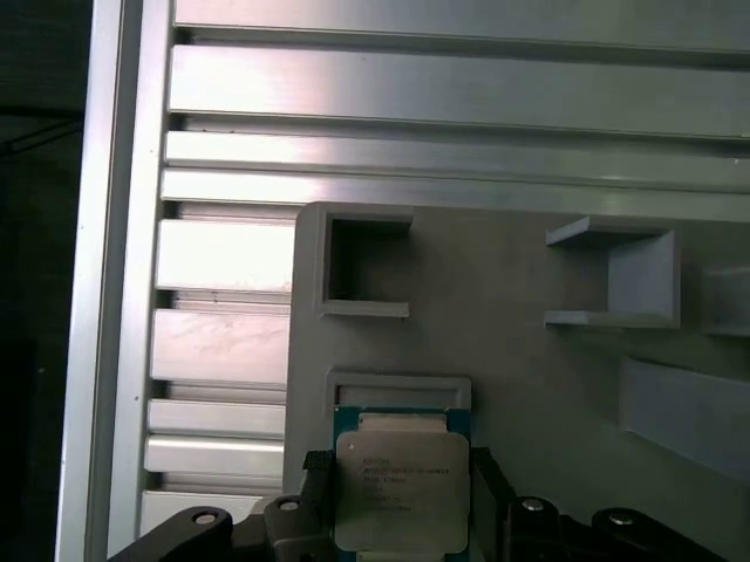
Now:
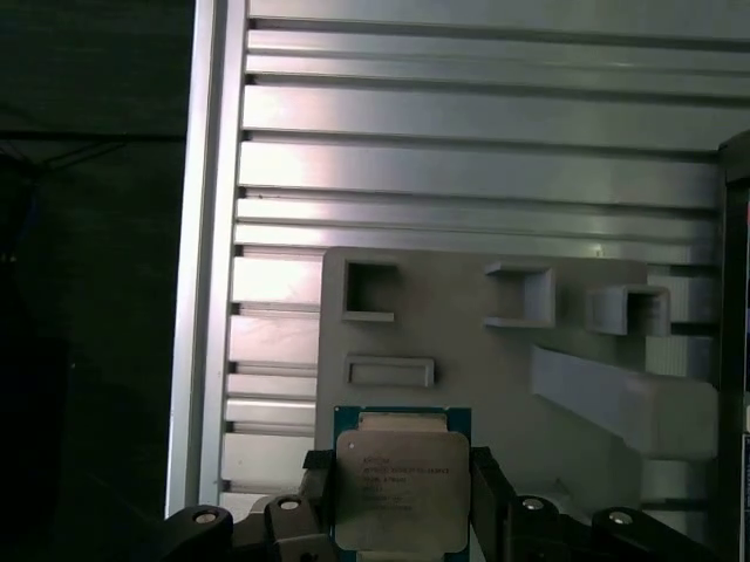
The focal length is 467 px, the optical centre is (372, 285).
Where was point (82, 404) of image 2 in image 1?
[49, 412]
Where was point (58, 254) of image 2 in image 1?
[24, 246]
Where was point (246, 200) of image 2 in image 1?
[180, 134]
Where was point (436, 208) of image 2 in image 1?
[470, 146]
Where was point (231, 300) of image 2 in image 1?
[156, 285]
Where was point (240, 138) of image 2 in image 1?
[172, 40]
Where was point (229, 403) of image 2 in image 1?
[150, 443]
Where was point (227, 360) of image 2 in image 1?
[150, 377]
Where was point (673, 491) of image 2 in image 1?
out of view
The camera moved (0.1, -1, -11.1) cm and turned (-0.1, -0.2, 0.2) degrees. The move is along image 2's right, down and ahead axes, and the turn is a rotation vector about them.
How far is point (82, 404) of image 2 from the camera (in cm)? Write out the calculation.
In image 1: (49, 412)
Lens distortion: small
With the camera's turn undone = (49, 412) rotated by (0.1, 0.2, -0.2) degrees = (52, 412)
Disparity in x = 52 − 82 = -30 px
Pixels from centre = 52 − 372 = -320 px
Depth = (focal length × move right − pixels from centre × move ahead) ÷ disparity = (467 × 0.1 − (-320) × (-11.1)) ÷ (-30) = (46.7 − 3552) ÷ (-30) = -3505.3 ÷ (-30) = 116.8 cm
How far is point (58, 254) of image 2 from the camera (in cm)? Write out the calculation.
In image 1: (24, 246)
Lens distortion: small
With the camera's turn undone = (24, 246) rotated by (0.1, 0.2, -0.2) degrees = (26, 246)
Disparity in x = 26 − 58 = -32 px
Pixels from centre = 26 − 372 = -346 px
Depth = (focal length × move right − pixels from centre × move ahead) ÷ disparity = (467 × 0.1 − (-346) × (-11.1)) ÷ (-32) = (46.7 − 3840.6) ÷ (-32) = -3793.9 ÷ (-32) = 118.6 cm
